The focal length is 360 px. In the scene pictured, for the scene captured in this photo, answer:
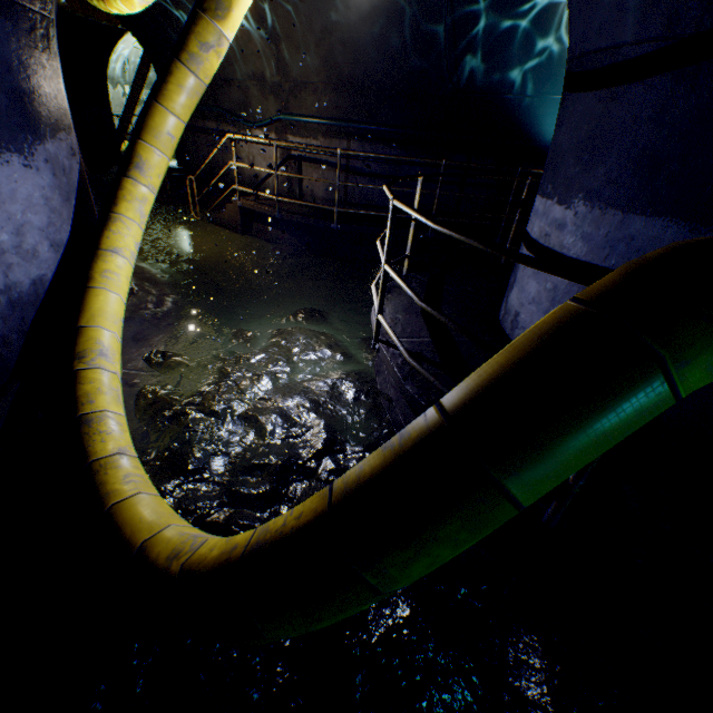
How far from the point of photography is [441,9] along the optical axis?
5.71 meters

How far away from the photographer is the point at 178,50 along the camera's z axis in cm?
370

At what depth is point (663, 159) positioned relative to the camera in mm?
2186

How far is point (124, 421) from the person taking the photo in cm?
279

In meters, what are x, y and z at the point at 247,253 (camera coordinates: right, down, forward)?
(-2.44, -2.31, 8.00)

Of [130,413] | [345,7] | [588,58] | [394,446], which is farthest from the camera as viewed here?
[345,7]

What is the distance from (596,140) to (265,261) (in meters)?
6.35

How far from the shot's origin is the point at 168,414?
331 centimetres

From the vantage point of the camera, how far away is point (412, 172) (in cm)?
764

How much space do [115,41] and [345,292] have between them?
1377 centimetres

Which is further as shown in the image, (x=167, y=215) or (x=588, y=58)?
(x=167, y=215)

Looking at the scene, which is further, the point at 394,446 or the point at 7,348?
the point at 7,348

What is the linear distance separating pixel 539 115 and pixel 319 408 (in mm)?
7496

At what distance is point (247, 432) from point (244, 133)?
339 inches

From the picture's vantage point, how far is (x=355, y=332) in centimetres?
520

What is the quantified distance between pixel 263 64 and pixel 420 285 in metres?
6.63

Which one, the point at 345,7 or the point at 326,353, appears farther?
the point at 345,7

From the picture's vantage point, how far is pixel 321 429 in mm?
3273

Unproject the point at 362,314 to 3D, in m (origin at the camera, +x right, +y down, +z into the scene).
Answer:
(0.10, -0.67, 5.73)

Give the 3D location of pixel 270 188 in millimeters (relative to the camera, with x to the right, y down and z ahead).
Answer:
(-2212, -4295, 9133)

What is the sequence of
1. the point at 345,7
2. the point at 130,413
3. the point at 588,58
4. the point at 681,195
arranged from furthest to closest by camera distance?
the point at 345,7
the point at 130,413
the point at 588,58
the point at 681,195

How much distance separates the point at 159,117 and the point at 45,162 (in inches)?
48.9

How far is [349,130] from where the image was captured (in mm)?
7301
